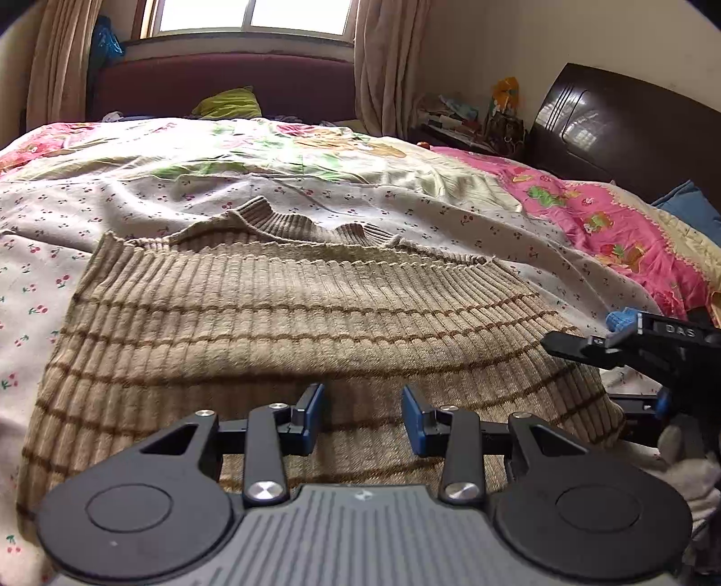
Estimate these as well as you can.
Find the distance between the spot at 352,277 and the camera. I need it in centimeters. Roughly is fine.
Looks like 26cm.
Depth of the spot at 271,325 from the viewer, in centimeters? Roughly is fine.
I'd estimate 19cm.
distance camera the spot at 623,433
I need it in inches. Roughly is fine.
Depth: 7in.
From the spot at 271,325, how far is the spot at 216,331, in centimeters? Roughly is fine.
About 3cm apart.
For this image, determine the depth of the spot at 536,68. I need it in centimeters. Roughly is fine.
116cm.
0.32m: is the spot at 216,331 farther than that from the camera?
nope
